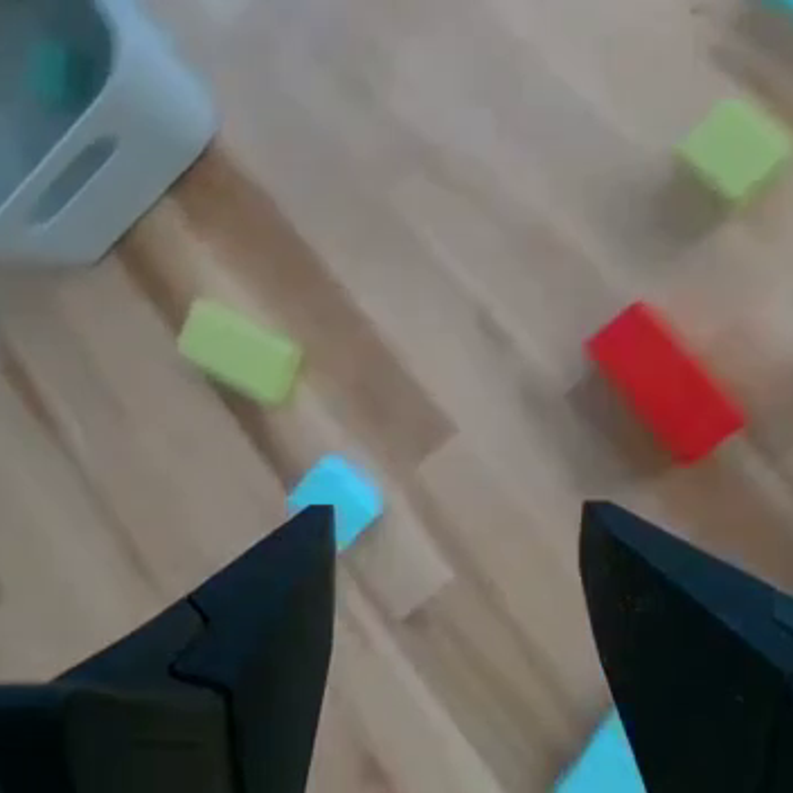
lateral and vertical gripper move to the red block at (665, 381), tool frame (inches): right: 3.6, down: 1.4
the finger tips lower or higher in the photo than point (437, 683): higher
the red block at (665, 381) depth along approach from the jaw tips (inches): 6.8
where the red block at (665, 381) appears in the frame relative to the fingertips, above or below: above
